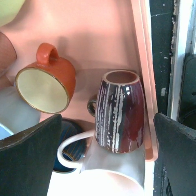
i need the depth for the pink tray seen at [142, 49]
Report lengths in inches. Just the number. 6.2
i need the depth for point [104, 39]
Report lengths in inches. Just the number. 7.3
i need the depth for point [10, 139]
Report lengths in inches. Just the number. 3.6
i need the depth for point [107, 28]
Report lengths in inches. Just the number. 6.9
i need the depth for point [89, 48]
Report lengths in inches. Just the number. 7.7
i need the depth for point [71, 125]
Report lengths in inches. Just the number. 11.0
